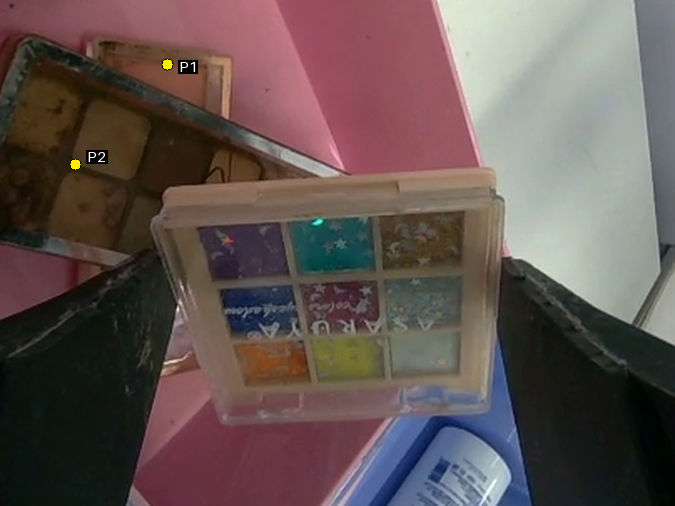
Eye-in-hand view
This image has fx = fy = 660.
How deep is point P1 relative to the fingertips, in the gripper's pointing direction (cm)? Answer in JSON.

{"answer_cm": 7.9}

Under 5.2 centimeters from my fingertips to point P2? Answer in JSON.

{"answer": false}

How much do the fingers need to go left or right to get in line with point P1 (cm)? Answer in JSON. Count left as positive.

{"left_cm": 5.5}

